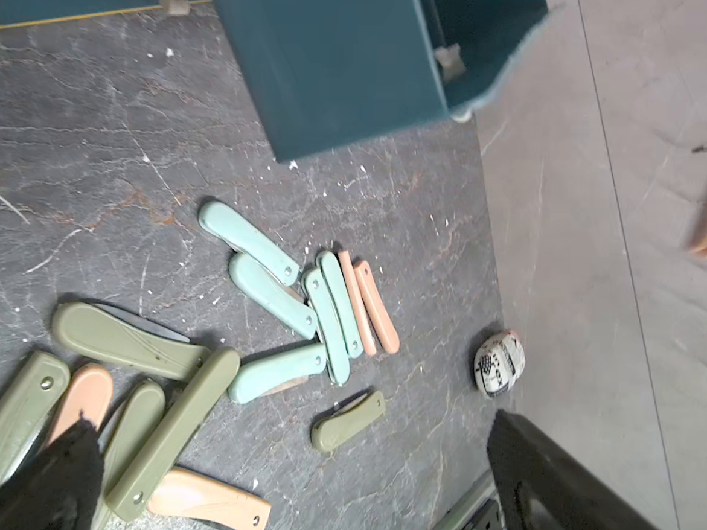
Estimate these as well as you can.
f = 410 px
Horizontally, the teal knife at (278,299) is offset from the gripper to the left.
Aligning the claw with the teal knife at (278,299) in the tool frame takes 1.6 centimetres left and 10.7 centimetres down.
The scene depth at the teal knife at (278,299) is 31.5 centimetres.
